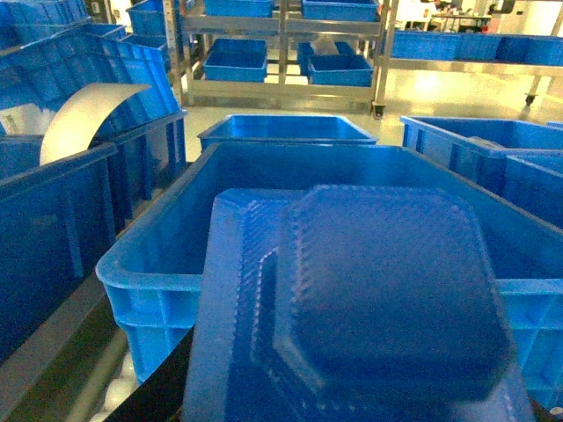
- Let me check the distance from the big blue crate near (157, 254) to the curved white sheet near (83, 120). Use centimeters. Reply in plain English.
- Straight line: 35.1 cm.
- Looking at this photo, what's the depth of the curved white sheet near (83, 120) (centimeters)? Reply in plain English.
- Approximately 50.0 cm.
- 4 cm — is point (339, 382) closer than that to the camera? (Y/N)
- N
